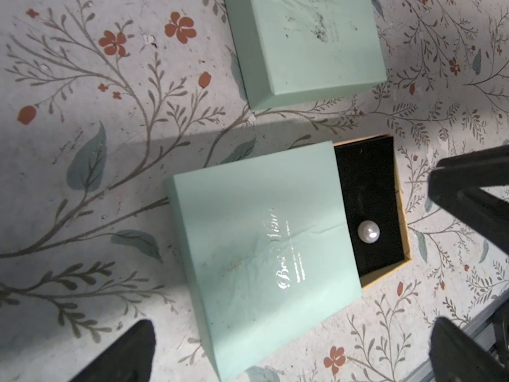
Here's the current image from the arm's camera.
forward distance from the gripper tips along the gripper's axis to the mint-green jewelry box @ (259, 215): 2 inches
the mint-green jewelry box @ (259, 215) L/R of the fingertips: left
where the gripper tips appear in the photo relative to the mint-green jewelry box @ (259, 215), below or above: below
